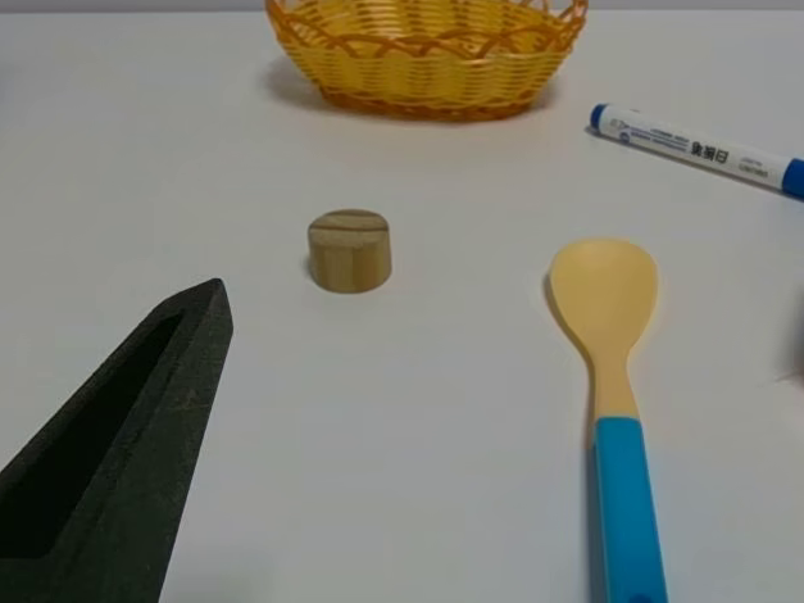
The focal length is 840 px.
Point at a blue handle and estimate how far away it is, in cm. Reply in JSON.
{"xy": [628, 516], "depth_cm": 22.3}
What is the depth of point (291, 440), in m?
0.270
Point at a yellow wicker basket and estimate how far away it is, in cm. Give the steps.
Location: (427, 39)
Edge pixels: (276, 39), (574, 45)
Span in the image = √((574 - 276)² + (45 - 39)²) = 298 px
Physical span ≈ 16.6 cm
Distance = focal length × physical span / span in the image = 840 × 16.6 / 298 = 46.8 cm
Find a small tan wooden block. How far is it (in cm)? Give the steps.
Location: (349, 249)
Edge pixels: (350, 209), (350, 293)
Span in the image = 293 - 209 = 84 px
Physical span ≈ 3.3 cm
Distance = focal length × physical span / span in the image = 840 × 3.3 / 84 = 33.0 cm
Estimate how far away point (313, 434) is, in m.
0.272
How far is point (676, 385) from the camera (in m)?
0.287
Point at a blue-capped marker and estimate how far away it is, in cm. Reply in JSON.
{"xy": [728, 158], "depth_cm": 39.6}
